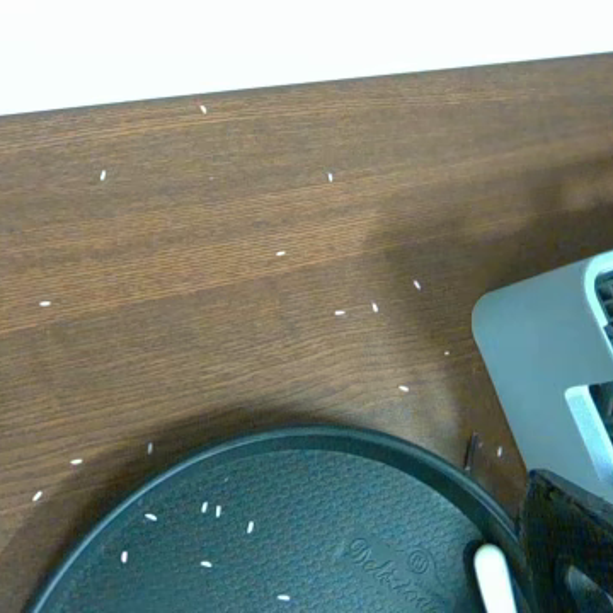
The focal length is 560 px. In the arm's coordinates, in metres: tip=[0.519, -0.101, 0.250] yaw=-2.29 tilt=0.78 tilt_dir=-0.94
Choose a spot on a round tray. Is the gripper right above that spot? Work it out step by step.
Round tray: pixel (309, 518)
Spot straight below the gripper: (160, 485)
Gap right in the picture ~ 0.094 m
Gap up in the picture ~ -0.018 m
Picture right, in the arm's axes = (cos(yaw), sin(yaw)) = (cos(-2.29), sin(-2.29)) = (-0.659, -0.752)
Picture up, in the arm's axes = (-sin(yaw), cos(yaw)) = (0.752, -0.659)
Move = gap right * picture right + gap up * picture up = 0.094 * (-0.659, -0.752) + (-0.018) * (0.752, -0.659) = (-0.075, -0.059) m
New position = tip + move = (0.519, -0.101) + (-0.075, -0.059) = (0.444, -0.160) m
Length of the move = sqrt((-0.075)**2 + (-0.059)**2) = 0.095 m
Lined up (within 0.02 m)? 0.095 >= 0.02, so no
